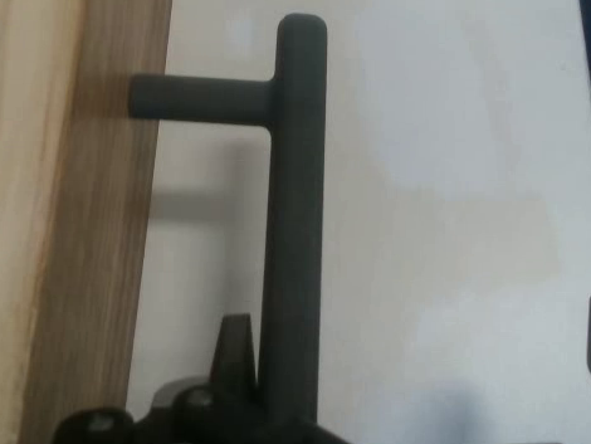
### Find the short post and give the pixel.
(203, 99)

